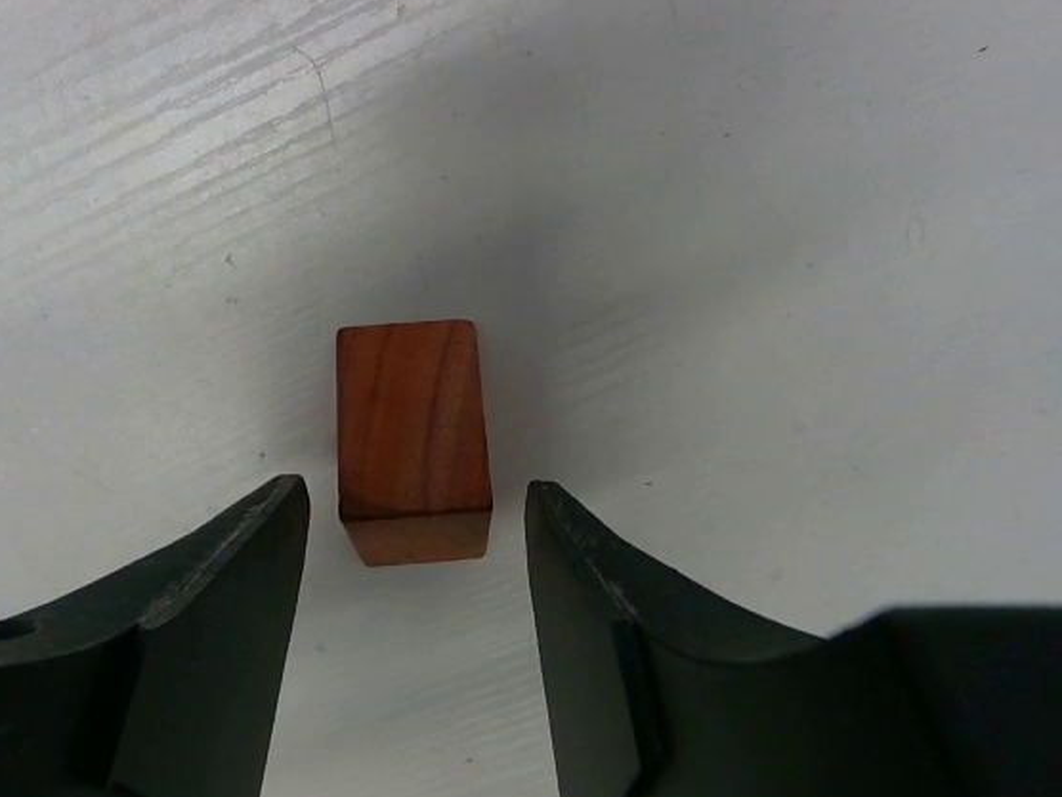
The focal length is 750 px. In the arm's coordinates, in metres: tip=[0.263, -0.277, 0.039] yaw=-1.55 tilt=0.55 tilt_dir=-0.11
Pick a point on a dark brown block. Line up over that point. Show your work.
Dark brown block: pixel (409, 406)
Going straight down, the gripper lands at: (416, 494)
Error right in the image ≈ -0.002 m
Error up in the image ≈ 0.017 m
Image right, in the arm's axes = (cos(yaw), sin(yaw)) = (cos(-1.55), sin(-1.55)) = (0.021, -1.000)
Image up, in the arm's axes = (-sin(yaw), cos(yaw)) = (1.000, 0.021)
Move = error right × image right + error up × image up = -0.002 × (0.021, -1.000) + 0.017 × (1.000, 0.021) = (0.017, 0.002) m
Goal = tip + move = (0.263, -0.277) + (0.017, 0.002) = (0.280, -0.275) m
Length of the move = √(0.017² + 0.002²) = 0.017 m
Lined up to begin with (within 0.02 m)? 0.017 < 0.02, so yes
